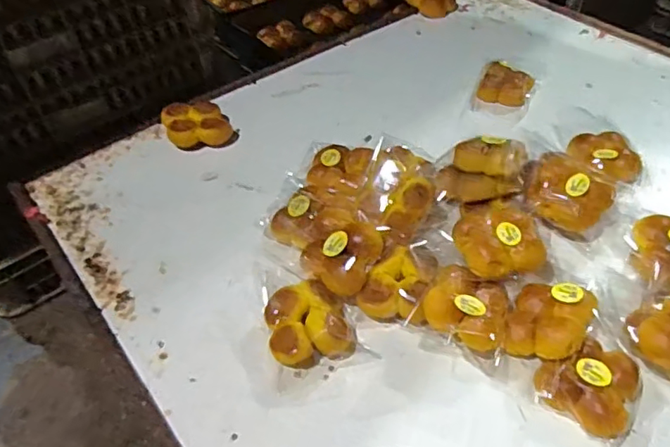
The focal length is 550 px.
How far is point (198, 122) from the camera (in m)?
1.006
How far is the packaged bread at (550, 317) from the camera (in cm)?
70.1
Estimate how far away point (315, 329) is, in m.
0.696
